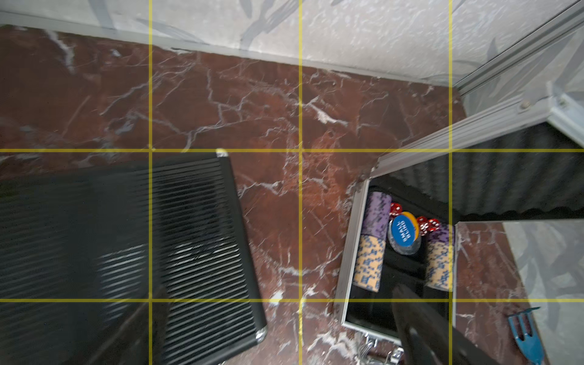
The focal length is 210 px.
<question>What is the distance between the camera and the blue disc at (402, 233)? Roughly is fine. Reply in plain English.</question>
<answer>It's roughly 0.34 m from the lens.</answer>
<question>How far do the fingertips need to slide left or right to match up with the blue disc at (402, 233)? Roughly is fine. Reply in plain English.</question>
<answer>About 0.19 m to the right.</answer>
